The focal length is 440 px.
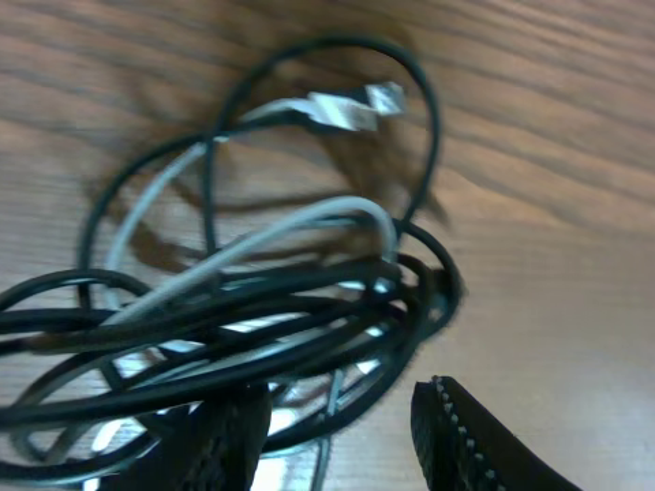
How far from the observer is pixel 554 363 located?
0.232 metres

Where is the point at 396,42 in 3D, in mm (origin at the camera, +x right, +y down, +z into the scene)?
(28, -81, 176)

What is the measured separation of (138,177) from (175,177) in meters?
0.013

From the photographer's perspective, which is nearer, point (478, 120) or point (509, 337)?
point (478, 120)

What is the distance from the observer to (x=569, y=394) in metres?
0.240

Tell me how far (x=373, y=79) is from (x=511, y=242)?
100mm

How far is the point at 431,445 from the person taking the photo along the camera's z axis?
9.0 centimetres

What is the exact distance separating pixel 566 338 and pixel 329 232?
0.143 metres

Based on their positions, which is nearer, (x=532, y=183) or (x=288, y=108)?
(x=288, y=108)

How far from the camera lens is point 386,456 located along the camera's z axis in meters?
0.226

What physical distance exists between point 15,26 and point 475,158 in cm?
17.9

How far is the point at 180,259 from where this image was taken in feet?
0.594

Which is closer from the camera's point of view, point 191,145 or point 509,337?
point 191,145

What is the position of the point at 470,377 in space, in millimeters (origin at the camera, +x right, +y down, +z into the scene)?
(73, 67, 224)

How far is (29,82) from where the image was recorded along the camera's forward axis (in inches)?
6.14

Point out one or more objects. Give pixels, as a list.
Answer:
- cables [243,307]

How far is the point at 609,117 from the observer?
202 mm

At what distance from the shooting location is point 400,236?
194 mm
